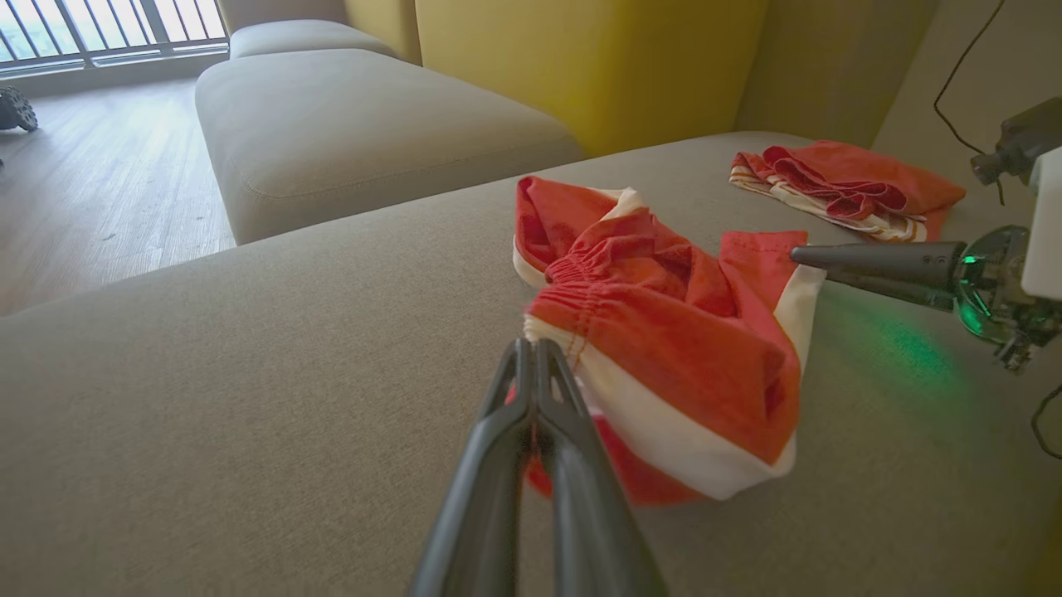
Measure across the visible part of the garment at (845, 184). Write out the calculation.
Physical size ≈ 17.7 cm
Opposite edges: (763, 154), (943, 221)
Size in pixels = √((943 - 763)² + (221 - 154)²) = 192 px
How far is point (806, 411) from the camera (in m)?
0.208
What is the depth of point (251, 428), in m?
0.188
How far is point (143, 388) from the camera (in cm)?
20.7
